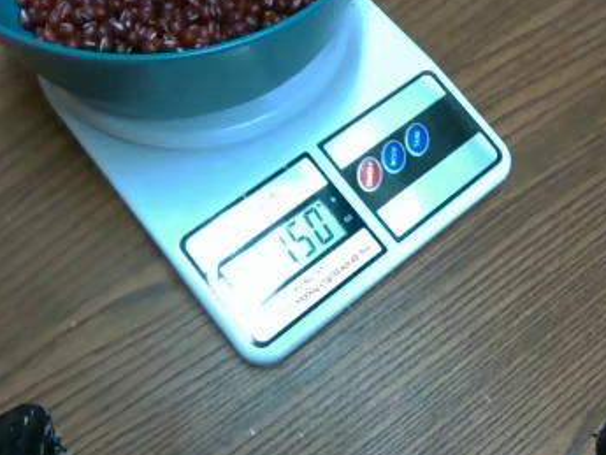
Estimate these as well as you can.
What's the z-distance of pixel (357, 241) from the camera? 24.0 cm
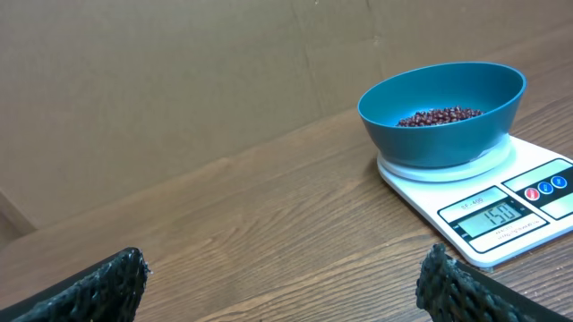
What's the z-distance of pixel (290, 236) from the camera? 35.1 cm
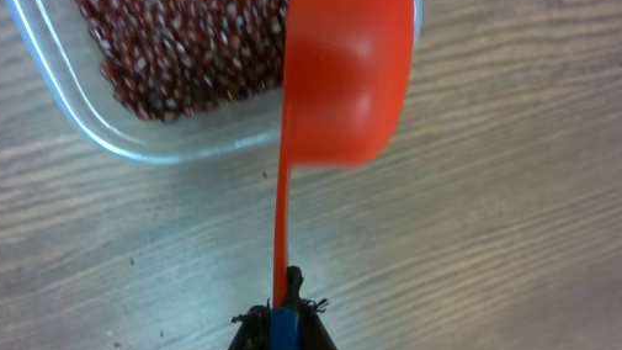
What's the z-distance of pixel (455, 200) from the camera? 30.6 cm
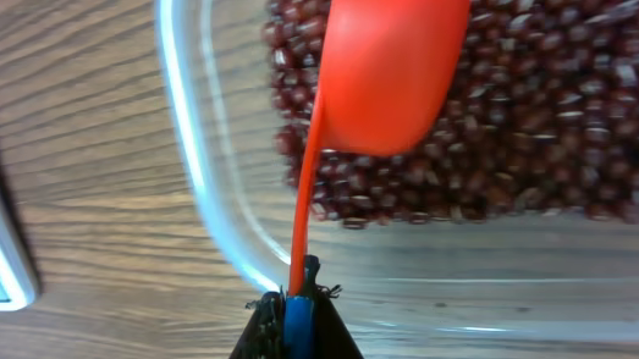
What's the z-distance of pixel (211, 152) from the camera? 18.4 cm
